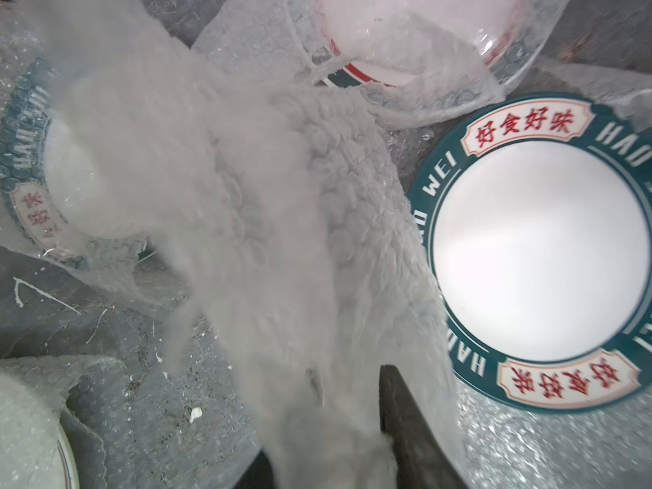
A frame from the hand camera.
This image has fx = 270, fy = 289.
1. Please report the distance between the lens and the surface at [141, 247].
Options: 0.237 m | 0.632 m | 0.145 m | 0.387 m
0.237 m
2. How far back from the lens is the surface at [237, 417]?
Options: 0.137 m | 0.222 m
0.222 m
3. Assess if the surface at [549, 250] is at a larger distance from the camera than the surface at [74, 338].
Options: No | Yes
No
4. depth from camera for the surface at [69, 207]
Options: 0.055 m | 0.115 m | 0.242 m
0.242 m
